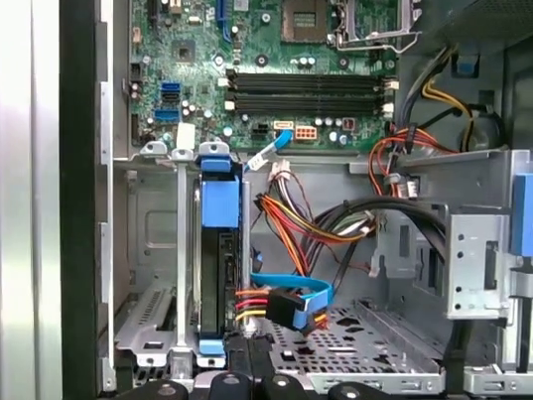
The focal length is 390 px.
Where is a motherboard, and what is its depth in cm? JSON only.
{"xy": [237, 59], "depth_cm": 36.3}
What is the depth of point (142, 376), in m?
0.225
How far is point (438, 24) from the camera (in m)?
0.314
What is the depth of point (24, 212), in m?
0.387
